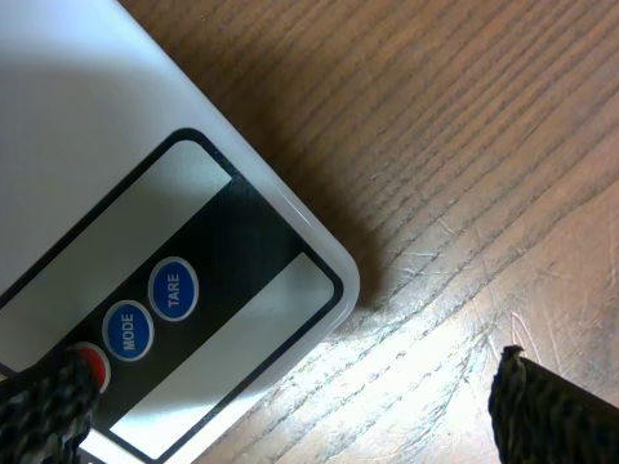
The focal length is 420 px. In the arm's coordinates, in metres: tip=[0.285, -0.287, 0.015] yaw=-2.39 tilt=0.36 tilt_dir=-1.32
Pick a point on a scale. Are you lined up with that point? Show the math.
Scale: at (111, 233)
Spot straight below the gripper: (285, 359)
Gap right in the image ≈ -0.039 m
Gap up in the image ≈ 0.033 m
Image right, in the arm's axes = (cos(yaw), sin(yaw)) = (cos(-2.39), sin(-2.39)) = (-0.731, -0.683)
Image up, in the arm's axes = (-sin(yaw), cos(yaw)) = (0.683, -0.731)
Move = gap right * image right + gap up * image up = -0.039 * (-0.731, -0.683) + 0.033 * (0.683, -0.731) = (0.051, 0.003) m
New position = tip + move = (0.285, -0.287) + (0.051, 0.003) = (0.336, -0.284) m
Distance to move = sqrt(0.051^2 + 0.003^2) = 0.051 m
Lined up (within 0.02 m)? 0.051 >= 0.02, so no
